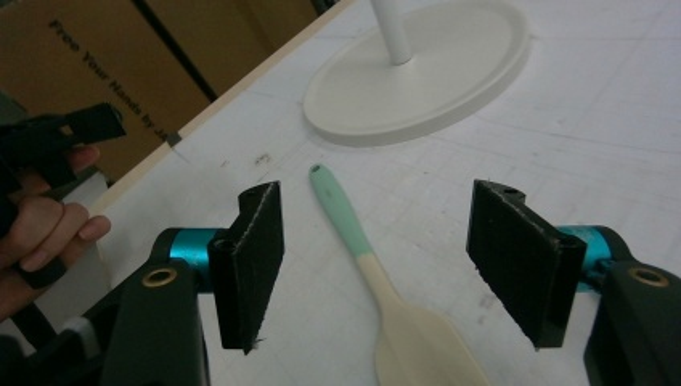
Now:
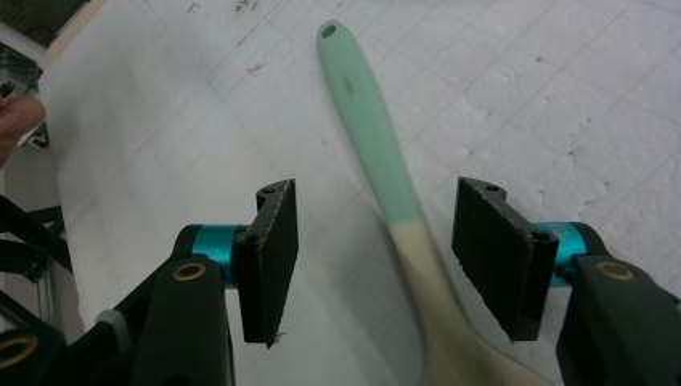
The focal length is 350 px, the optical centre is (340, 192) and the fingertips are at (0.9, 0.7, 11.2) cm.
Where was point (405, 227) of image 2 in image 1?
[364, 258]
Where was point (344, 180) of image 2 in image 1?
[329, 244]
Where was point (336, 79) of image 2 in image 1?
[321, 191]
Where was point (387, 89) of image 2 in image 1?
[351, 194]
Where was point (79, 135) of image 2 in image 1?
[129, 255]
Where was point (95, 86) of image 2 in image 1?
[144, 220]
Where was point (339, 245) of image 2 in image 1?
[327, 277]
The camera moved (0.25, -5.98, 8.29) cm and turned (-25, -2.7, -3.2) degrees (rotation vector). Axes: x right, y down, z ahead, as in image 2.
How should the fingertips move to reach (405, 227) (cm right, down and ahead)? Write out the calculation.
In image 1: (364, 258)
Lens distortion: small
Corrected for the turn = (364, 258) rotated by (25, 2.7, 3.2) degrees = (382, 104)
Parallax in y = 104 - 227 = -123 px
Pixels from centre = 104 - 192 = -88 px
Depth = (focal length · move down - pixels from centre · move ahead) / parallax = (350 · (-5.98) - (-88) · 8.29) / (-123) = (-2093 - (-729.52)) / (-123) = -1363.48 / (-123) = 11.1 cm
Right of the camera = (x - centre x) · depth / focal length = (405 - 340) · 11.1 / 350 = 2.1 cm
Down from the camera = (y - centre y) · depth / focal length = (227 - 192) · 11.1 / 350 = 1.1 cm
From the fingertips = (right, down, depth) - fingertips = (2.1, 1.1, 11.1) - (0.9, 0.7, 11.2) = (1.2, 0.4, -0.1) cm
Is that point where the fingertips would close? yes
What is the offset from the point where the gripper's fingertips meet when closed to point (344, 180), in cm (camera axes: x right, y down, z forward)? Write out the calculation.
In image 1: (329, 244)
Lens distortion: small
Corrected for the turn = (329, 244) rotated by (25, 2.7, 3.2) degrees = (347, 88)
Parallax in y = 88 - 180 = -92 px
Pixels from centre = 88 - 192 = -104 px
Depth = (focal length · move down - pixels from centre · move ahead) / parallax = (350 · (-5.98) - (-104) · 8.29) / (-92) = (-2093 - (-862.16)) / (-92) = -1230.84 / (-92) = 13.4 cm
Right of the camera = (x - centre x) · depth / focal length = (344 - 340) · 13.4 / 350 = 0.2 cm
Down from the camera = (y - centre y) · depth / focal length = (180 - 192) · 13.4 / 350 = -0.5 cm
From the fingertips = (right, down, depth) - fingertips = (0.2, -0.5, 13.4) - (0.9, 0.7, 11.2) = (-0.7, -1.2, 2.2) cm
Is that point where the fingertips would close? no
